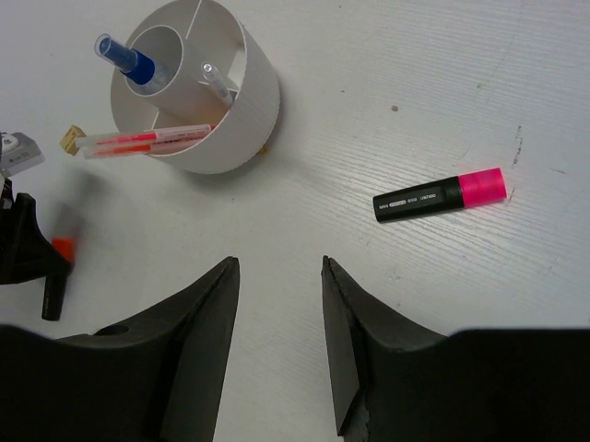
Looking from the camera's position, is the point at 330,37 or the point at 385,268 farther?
the point at 330,37

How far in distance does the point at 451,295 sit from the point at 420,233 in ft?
0.189

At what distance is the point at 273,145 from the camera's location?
0.379 meters

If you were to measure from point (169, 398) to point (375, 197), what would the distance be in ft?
0.925

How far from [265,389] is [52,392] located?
34.1 centimetres

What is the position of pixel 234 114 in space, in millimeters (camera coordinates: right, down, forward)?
(-50, -92, 296)

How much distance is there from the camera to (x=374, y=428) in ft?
0.216

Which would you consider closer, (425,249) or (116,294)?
(425,249)

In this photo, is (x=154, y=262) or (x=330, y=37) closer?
(x=330, y=37)

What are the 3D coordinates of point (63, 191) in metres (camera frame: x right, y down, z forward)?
(-0.317, -0.047, 0.488)

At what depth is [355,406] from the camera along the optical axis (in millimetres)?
72

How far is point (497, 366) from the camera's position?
0.105 ft

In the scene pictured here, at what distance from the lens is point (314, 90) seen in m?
0.369

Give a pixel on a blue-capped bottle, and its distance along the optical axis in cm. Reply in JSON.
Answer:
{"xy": [123, 57], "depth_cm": 26.5}

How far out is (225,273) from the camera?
0.402ft

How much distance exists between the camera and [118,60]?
0.266m

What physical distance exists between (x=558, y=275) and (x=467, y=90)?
171 millimetres

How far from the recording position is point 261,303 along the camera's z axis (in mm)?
363

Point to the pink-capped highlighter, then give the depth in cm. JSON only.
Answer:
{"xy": [441, 195], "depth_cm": 29.9}
